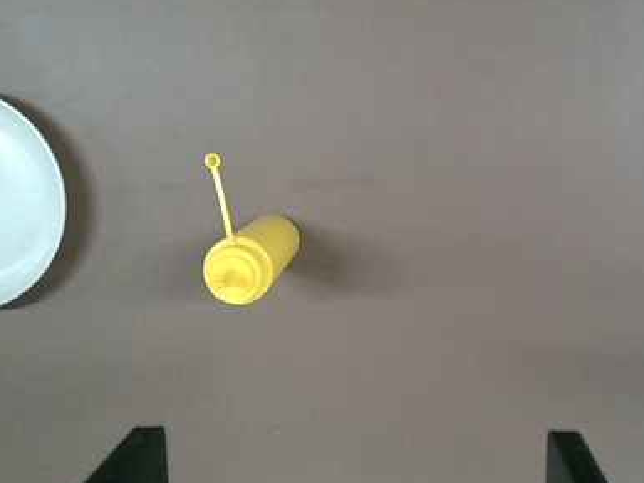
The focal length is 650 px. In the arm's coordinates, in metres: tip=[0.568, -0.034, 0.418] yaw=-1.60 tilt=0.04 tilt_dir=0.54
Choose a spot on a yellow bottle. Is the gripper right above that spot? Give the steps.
Yellow bottle: pixel (245, 260)
Where the gripper would land: (398, 237)
Gap right in the picture ≈ -0.100 m
Gap up in the picture ≈ 0.004 m
Picture right, in the arm's axes = (cos(yaw), sin(yaw)) = (cos(-1.60), sin(-1.60)) = (-0.029, -1.000)
Picture up, in the arm's axes = (-sin(yaw), cos(yaw)) = (1.000, -0.029)
Move = gap right · picture right + gap up · picture up = -0.100 · (-0.029, -1.000) + 0.004 · (1.000, -0.029) = (0.007, 0.100) m
Goal = tip + move = (0.568, -0.034) + (0.007, 0.100) = (0.575, 0.066) m
Length of the move = √(0.007² + 0.100²) = 0.100 m
Lined up (within 0.02 m)? 0.100 ≥ 0.02, so no
